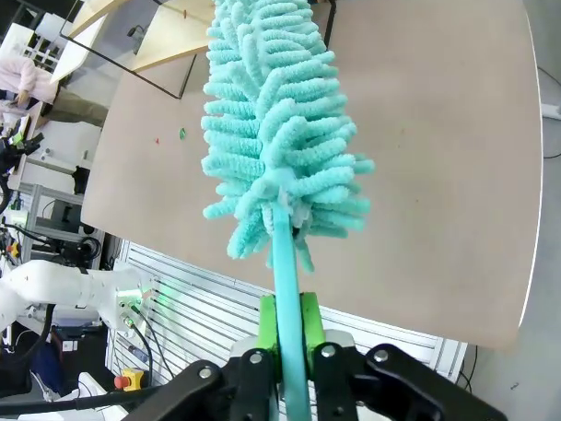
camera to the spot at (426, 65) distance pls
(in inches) 19 in
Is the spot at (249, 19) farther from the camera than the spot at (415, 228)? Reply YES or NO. NO
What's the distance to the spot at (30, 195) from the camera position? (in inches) 63 in
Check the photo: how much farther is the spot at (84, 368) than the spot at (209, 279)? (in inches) 33 in
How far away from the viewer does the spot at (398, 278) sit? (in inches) 18 in
